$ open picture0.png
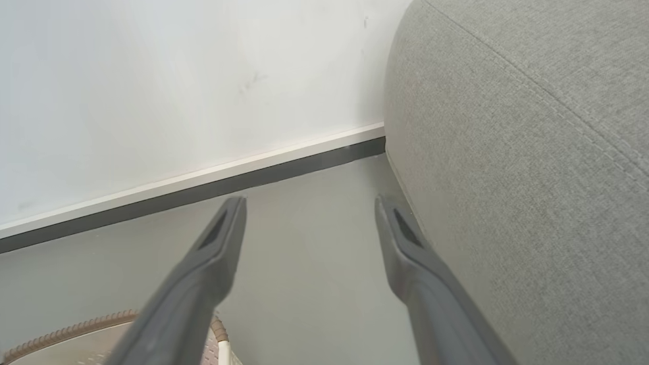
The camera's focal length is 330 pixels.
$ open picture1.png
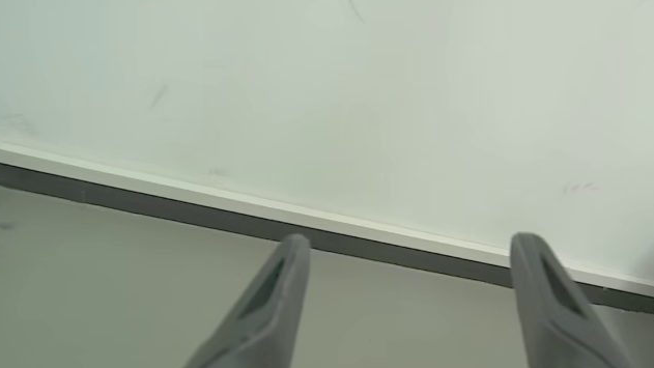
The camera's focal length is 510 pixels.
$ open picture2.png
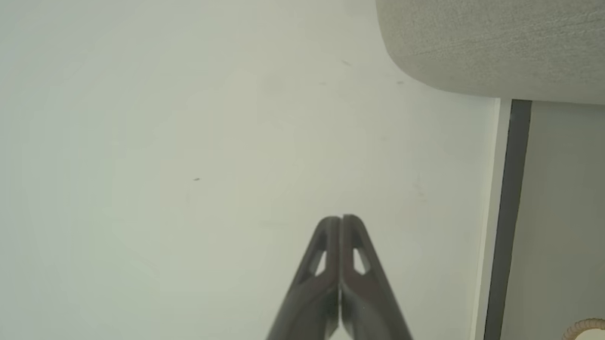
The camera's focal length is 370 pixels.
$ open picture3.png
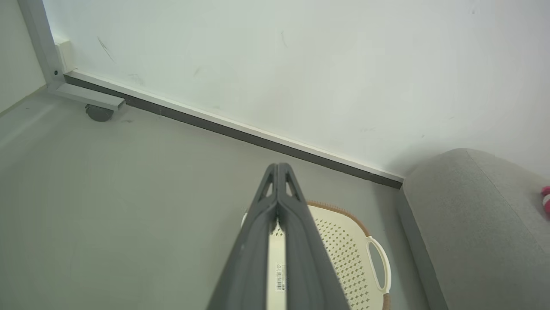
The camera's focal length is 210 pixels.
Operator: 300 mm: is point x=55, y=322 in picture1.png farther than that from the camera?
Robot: Yep
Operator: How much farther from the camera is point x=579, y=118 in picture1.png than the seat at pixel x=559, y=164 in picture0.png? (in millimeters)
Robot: 441
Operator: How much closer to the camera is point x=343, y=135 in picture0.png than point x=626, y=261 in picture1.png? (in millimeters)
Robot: 137
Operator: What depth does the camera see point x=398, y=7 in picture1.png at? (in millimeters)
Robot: 568
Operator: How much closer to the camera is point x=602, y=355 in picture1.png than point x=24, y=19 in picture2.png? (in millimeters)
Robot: 516
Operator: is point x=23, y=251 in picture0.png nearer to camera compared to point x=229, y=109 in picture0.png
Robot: Nope
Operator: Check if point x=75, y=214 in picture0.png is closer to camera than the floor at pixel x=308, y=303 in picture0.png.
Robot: Nope
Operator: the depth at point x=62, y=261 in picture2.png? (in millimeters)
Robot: 633
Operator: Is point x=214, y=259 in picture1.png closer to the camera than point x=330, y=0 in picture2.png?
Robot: Nope
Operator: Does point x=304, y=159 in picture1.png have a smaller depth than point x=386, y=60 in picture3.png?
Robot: Nope
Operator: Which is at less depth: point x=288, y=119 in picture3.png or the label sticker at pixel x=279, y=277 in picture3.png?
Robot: label sticker at pixel x=279, y=277 in picture3.png
